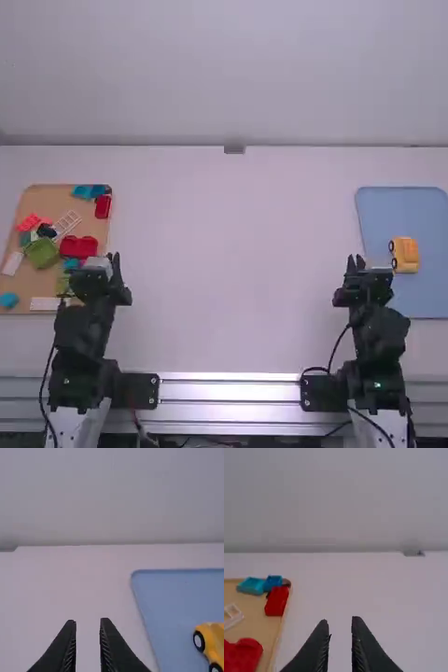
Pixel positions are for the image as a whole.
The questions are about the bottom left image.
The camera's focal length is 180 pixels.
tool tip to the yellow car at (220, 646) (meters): 0.238
